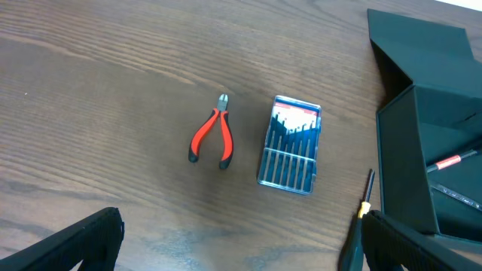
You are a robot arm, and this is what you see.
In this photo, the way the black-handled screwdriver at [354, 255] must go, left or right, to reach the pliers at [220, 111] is left.
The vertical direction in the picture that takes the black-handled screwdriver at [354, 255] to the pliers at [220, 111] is up.
